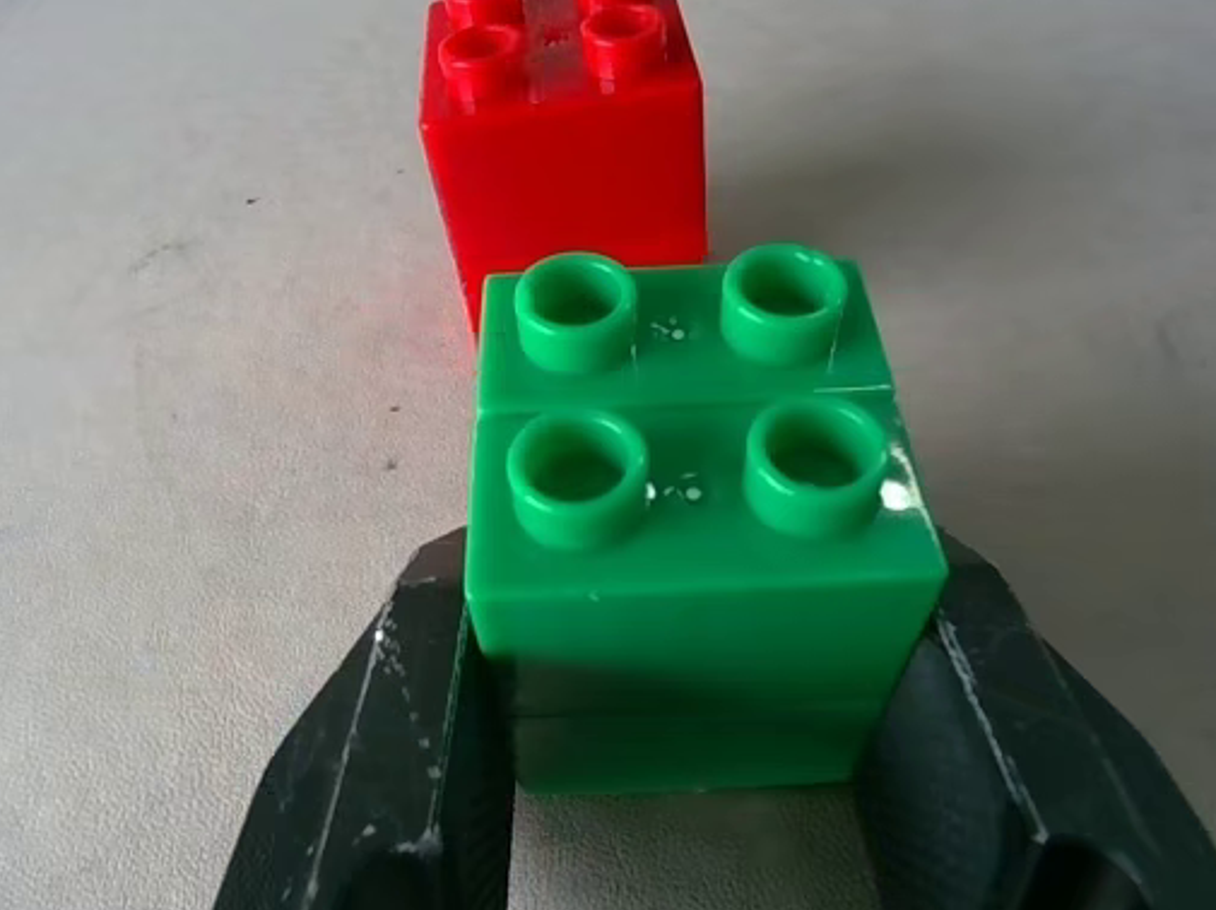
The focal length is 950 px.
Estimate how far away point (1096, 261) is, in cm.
12.2
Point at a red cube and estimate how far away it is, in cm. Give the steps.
Position in the image: (564, 131)
Endpoints: (430, 160), (702, 87)
Size in pixels = √((702 − 430)² + (160 − 87)²) = 282 px
True size ≈ 3.0 cm
Depth = focal length × true size ÷ size in pixels = 950 × 3.0 ÷ 282 = 10.1 cm
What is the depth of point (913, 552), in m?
0.067
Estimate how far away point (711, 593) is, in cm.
6.7
